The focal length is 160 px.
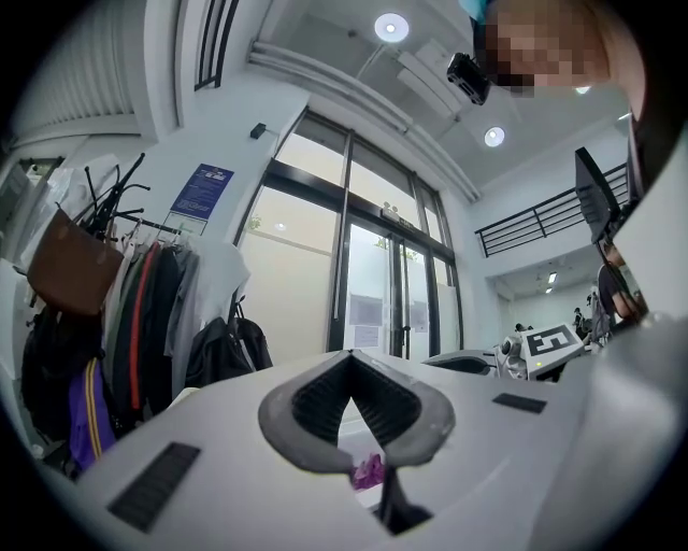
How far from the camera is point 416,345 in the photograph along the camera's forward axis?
6.156ft

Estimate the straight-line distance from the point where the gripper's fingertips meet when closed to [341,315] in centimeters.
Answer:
138.0

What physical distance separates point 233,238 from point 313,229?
76.2 centimetres

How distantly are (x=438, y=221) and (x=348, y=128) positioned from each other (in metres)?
2.631

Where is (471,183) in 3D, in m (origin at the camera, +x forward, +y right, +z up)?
(3.312, 3.248, 2.375)

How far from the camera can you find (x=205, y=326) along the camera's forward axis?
0.592 meters

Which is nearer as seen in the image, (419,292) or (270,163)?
(270,163)

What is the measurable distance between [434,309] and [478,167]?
13.573ft

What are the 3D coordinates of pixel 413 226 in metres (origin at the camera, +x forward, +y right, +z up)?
(2.323, 1.009, 0.727)

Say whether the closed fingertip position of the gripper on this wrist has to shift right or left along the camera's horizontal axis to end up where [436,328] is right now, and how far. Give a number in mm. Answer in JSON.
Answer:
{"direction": "right", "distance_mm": 1277}

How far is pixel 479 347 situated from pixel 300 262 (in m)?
3.179

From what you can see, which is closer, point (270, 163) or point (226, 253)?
point (226, 253)

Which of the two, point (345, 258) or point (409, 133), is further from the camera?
point (409, 133)

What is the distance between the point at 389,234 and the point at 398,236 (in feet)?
0.541

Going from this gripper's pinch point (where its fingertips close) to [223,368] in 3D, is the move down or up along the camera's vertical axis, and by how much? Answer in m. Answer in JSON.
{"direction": "down", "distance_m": 0.315}

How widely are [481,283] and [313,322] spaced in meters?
3.535

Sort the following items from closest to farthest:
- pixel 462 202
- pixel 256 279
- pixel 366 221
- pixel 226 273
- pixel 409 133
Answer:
pixel 226 273 → pixel 256 279 → pixel 366 221 → pixel 409 133 → pixel 462 202

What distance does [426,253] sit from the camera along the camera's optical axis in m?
2.479

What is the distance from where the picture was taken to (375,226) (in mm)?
1988

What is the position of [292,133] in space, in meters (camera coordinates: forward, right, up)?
(1.786, -0.749, 1.952)

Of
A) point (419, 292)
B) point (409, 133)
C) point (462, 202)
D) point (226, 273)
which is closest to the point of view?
point (226, 273)

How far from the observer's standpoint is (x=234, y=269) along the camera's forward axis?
29.14 inches

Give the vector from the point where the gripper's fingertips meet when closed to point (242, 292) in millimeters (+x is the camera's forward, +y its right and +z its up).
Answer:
(662, -559, -41)

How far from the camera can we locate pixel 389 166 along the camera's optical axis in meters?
2.842

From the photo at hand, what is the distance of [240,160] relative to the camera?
0.993 metres

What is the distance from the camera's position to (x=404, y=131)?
8.023ft

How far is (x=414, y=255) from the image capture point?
2.308 metres
